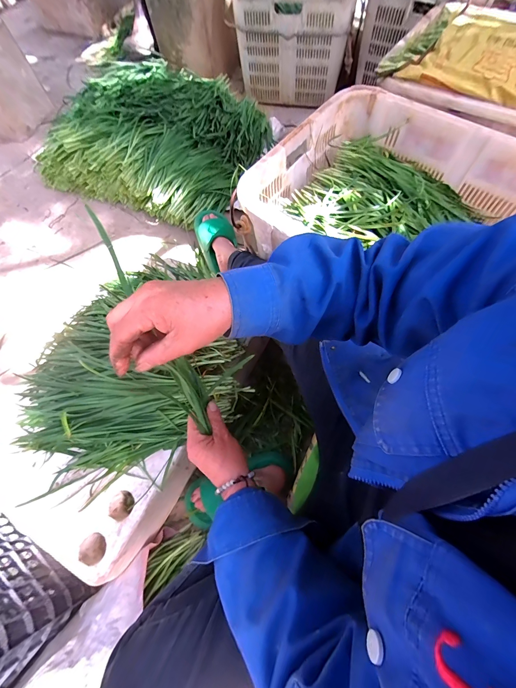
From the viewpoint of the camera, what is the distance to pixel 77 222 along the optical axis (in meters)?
1.051

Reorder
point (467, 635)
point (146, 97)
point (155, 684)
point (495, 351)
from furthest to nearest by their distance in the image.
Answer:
point (146, 97)
point (155, 684)
point (495, 351)
point (467, 635)

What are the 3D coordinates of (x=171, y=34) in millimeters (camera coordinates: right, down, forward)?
(-345, -1227, 1131)

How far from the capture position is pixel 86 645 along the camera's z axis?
48.0cm

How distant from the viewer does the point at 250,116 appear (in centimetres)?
108.4

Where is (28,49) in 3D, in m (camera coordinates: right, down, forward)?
(-1.169, -1.501, 1.449)

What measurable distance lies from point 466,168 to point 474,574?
85.6 cm

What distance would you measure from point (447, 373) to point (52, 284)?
3.817ft

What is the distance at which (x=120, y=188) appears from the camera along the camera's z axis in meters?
0.965

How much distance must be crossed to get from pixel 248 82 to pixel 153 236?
793 mm

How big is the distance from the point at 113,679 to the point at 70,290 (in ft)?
3.196

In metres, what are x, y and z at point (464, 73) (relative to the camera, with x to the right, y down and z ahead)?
(0.478, -0.626, 0.659)

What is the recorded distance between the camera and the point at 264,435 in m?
0.721

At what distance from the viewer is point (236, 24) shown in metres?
1.007

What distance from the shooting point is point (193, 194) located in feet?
3.096

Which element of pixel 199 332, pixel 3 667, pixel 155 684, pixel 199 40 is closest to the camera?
pixel 199 332

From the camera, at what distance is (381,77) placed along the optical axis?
27.94 inches

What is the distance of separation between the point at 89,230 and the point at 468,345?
1212 millimetres

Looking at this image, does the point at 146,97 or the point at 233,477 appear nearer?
the point at 233,477

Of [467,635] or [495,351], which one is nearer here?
[467,635]

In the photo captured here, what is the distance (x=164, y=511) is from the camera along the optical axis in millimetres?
659

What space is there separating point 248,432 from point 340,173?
2.227 ft

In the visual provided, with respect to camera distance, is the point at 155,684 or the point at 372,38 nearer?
the point at 155,684
